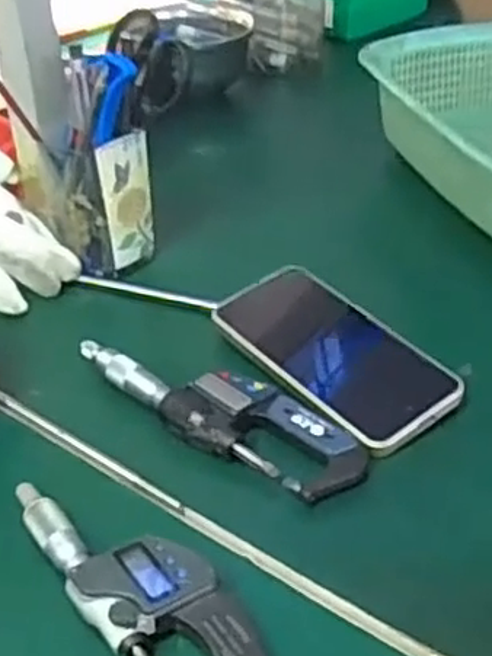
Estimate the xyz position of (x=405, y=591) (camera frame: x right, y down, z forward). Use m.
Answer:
(0.076, 0.126, 0.416)

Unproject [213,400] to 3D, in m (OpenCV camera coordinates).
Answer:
(-0.018, 0.041, 0.496)

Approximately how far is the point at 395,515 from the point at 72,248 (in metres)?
0.29

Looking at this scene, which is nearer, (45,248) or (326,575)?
(326,575)

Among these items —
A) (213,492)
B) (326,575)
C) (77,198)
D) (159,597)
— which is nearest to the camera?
(159,597)

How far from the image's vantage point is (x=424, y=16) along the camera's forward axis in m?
1.03

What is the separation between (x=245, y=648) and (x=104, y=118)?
0.34 meters

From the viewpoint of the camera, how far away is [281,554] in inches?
17.15

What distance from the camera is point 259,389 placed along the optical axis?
0.51 m

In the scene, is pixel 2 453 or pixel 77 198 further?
pixel 77 198

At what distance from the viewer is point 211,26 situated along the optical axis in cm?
85.9

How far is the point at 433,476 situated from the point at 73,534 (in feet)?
0.63

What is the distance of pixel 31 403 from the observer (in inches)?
20.64

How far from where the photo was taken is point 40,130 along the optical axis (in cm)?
59.6

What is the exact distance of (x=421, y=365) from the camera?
0.51 meters

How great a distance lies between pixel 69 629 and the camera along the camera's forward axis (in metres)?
0.39

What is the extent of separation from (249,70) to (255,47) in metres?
0.03

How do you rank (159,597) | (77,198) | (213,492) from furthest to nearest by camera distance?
(77,198) → (213,492) → (159,597)

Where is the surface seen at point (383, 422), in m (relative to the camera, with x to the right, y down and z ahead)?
(0.076, 0.052, 0.486)

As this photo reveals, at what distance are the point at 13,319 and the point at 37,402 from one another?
0.09 metres

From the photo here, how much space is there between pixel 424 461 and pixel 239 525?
109mm

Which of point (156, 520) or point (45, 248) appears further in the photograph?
point (45, 248)

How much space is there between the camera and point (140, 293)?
637 mm
